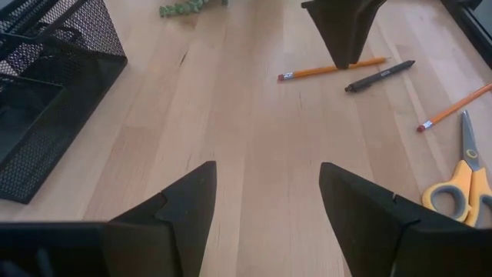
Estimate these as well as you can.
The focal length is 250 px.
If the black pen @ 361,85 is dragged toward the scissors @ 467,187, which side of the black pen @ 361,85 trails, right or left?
left
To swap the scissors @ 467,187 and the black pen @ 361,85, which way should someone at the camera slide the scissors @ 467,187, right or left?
left
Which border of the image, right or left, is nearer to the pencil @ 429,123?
right
